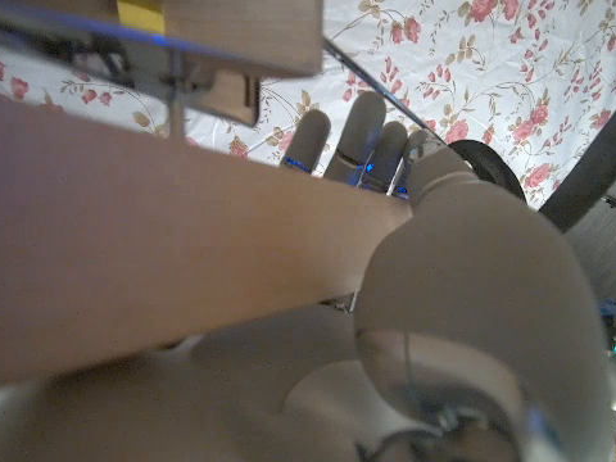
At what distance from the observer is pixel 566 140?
0.754 metres

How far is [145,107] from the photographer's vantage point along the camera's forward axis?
1.637 feet

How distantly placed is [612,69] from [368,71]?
26.96 inches

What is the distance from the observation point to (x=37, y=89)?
18.11 inches

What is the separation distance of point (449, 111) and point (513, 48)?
0.165m

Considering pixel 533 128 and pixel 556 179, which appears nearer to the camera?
pixel 533 128

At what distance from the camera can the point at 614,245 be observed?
146.9 centimetres

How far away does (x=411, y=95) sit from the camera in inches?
22.62

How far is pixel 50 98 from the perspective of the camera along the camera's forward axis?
1.538 ft

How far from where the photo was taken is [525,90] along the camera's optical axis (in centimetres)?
62.7

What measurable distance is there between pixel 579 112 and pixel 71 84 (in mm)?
1110

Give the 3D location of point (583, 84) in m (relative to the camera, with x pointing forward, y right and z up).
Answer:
(0.663, 0.700, 0.345)

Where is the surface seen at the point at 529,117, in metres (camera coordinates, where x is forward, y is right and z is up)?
(0.671, 0.560, 0.265)

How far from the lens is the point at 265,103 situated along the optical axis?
52.8 centimetres

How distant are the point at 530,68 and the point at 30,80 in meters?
0.908

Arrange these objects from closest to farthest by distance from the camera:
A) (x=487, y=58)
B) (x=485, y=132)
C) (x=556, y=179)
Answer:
(x=487, y=58) → (x=485, y=132) → (x=556, y=179)

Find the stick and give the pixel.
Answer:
(116, 238)

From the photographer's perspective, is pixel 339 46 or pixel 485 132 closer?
pixel 339 46
